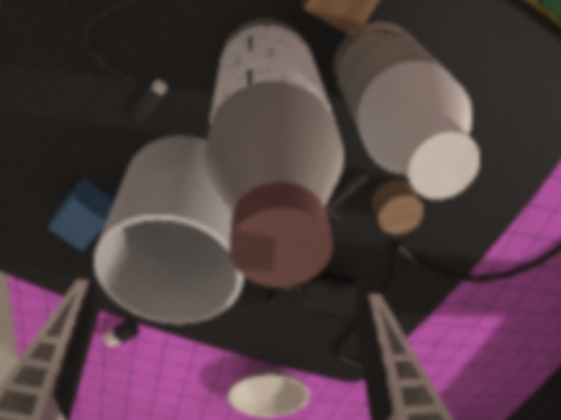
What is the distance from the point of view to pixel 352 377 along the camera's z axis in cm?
46.3

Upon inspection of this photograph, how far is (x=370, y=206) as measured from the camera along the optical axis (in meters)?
0.339

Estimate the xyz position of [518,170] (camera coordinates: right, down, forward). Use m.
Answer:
(0.175, -0.026, 0.327)

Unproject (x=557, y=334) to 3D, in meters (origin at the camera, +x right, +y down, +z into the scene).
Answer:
(0.296, 0.134, 0.453)

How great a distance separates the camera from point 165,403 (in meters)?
0.483

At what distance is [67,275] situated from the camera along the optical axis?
0.367 metres

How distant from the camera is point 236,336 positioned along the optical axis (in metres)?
0.416

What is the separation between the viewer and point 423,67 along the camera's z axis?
19.9 cm

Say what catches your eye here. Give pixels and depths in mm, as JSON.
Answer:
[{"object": "mug", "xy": [167, 252], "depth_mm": 324}, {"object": "cylinder", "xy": [398, 206], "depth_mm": 315}, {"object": "hex key", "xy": [344, 193], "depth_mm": 322}, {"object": "bottle", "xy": [272, 154], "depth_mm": 152}]

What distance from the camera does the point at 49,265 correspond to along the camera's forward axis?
360 millimetres

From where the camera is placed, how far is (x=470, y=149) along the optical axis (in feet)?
0.587
